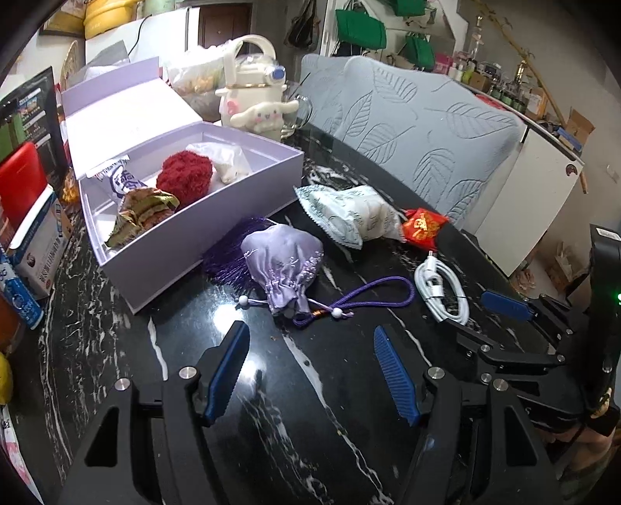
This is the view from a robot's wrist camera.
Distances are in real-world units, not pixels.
[request] Give an estimate of the distance between pixel <493, 220> and pixel <432, 225>. A rough figure will do.
[reply] It comes to 145 cm.
[request] Give an estimate of the distance between pixel <421, 305> and pixel <475, 350>. A rough figure will do.
[reply] It comes to 7 cm.
[request] Give an estimate of the distance between pixel <437, 324> and pixel <208, 331>. A rough figure will do.
[reply] It comes to 19 cm.
[request] closer to camera: pixel <475, 350> or pixel <493, 220>?
[reply] The closer one is pixel <475, 350>.
[request] Which one's nearer, pixel <208, 331> or pixel <421, 305>?
[reply] pixel <208, 331>
[request] What depth would a depth sensor at the camera report for pixel <432, 225>? A rough figure will do.
[reply] It's 22 cm away.
[request] What's the camera's distance to pixel <214, 230>? A rough figure will do.
[reply] Approximately 20 cm.
